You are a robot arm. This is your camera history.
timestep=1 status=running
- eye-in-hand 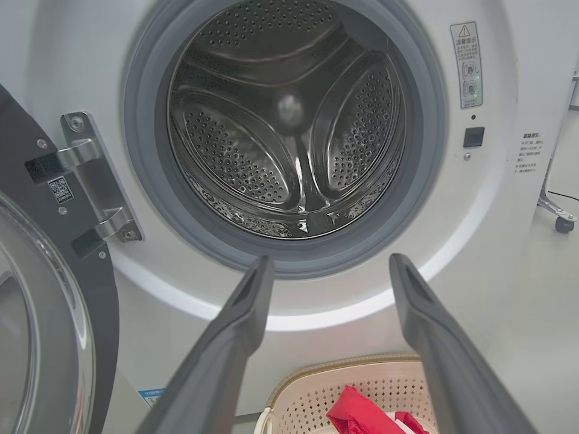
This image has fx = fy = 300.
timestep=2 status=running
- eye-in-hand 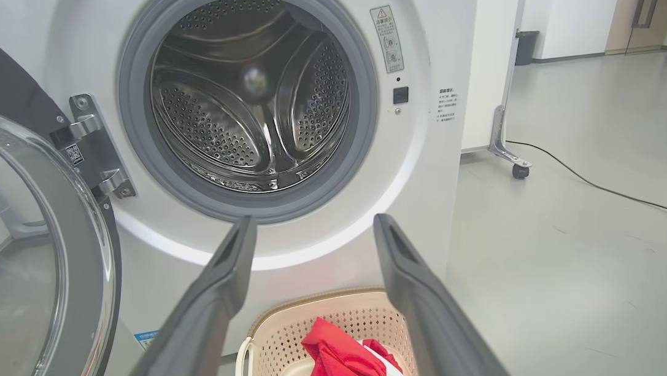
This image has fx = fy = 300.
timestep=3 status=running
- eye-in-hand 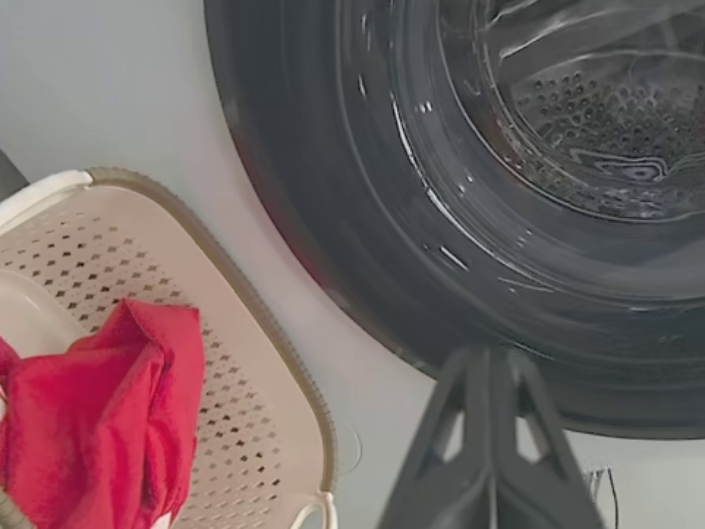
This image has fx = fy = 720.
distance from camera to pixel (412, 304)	41 cm
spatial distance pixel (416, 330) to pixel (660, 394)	14 cm
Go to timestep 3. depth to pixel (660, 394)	37 cm
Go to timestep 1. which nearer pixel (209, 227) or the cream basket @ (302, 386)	pixel (209, 227)
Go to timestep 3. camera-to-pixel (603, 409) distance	38 cm
